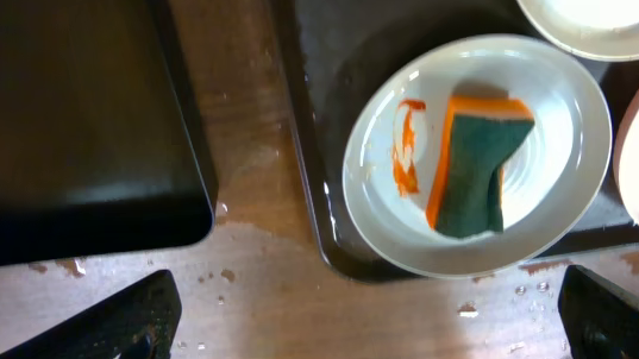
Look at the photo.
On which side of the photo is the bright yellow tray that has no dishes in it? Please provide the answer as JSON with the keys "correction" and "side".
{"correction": "The tray without dishes is black, not bright yellow.", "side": "left"}
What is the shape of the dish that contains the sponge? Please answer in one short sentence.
The dish is round.
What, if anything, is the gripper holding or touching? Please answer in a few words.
Nothing at all.
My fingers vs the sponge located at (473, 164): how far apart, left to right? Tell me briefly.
About 65 mm to the right, I think.
